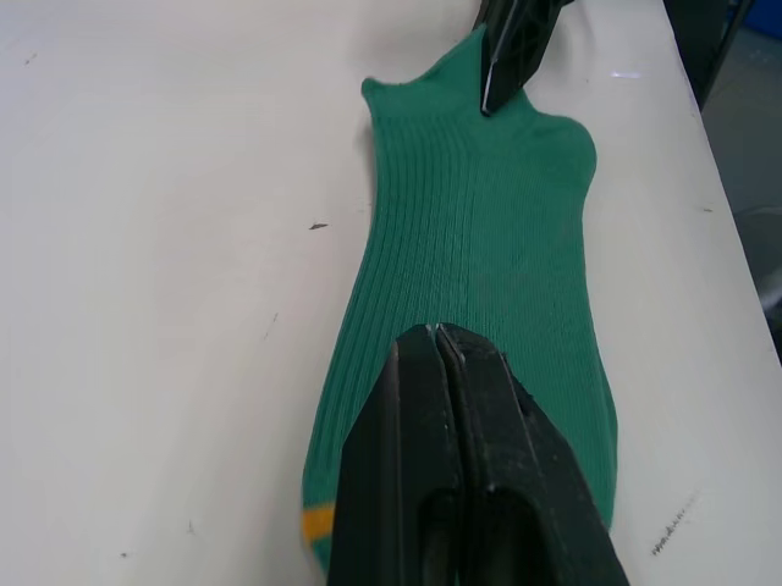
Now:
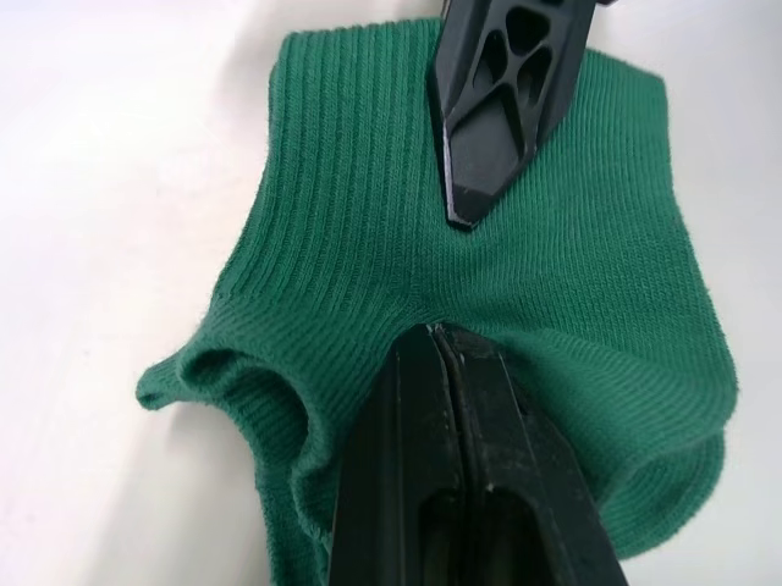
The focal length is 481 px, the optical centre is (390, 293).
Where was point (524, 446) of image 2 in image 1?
on the gripper
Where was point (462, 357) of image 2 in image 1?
on the gripper
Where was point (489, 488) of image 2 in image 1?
on the gripper
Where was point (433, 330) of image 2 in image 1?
on the gripper
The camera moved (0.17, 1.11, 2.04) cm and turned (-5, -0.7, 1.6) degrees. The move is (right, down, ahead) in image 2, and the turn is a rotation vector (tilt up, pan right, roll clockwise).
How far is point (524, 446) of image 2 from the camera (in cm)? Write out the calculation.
In image 1: it moves with the camera, so can't triangulate
Depth ≈ 6.1 cm
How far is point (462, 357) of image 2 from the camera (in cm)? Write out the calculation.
In image 1: it moves with the camera, so can't triangulate
Depth ≈ 7.0 cm
